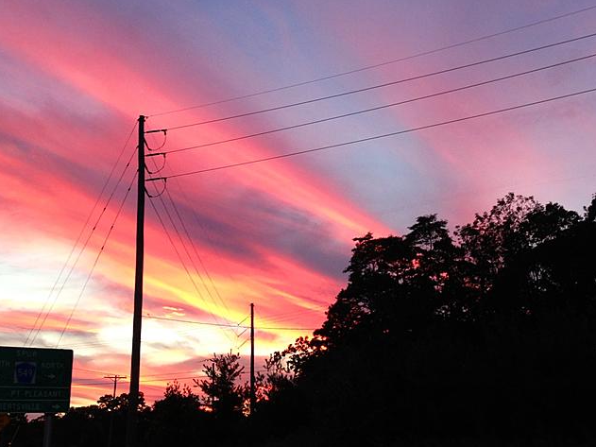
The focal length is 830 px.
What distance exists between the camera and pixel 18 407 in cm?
2971

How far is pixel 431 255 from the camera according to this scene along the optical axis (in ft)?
180

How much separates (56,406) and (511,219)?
32.4 metres

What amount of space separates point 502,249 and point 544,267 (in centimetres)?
577

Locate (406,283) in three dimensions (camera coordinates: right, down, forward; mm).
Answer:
(7083, 3936, 53616)

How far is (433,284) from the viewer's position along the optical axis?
53254mm

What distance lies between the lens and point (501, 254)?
51577 millimetres

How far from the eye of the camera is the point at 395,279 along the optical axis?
181 feet

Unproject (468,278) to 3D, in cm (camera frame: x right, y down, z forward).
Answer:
(1096, 351, 5257)

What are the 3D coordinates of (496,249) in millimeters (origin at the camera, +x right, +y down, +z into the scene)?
(12626, 1630, 52111)

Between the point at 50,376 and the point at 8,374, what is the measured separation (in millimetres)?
1406

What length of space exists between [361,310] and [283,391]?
16280 millimetres

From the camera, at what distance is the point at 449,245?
54332 millimetres

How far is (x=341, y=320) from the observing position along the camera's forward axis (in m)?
56.0

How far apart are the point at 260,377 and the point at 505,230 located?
61.3 feet

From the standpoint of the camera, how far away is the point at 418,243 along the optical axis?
55.8 meters

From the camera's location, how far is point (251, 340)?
6519cm
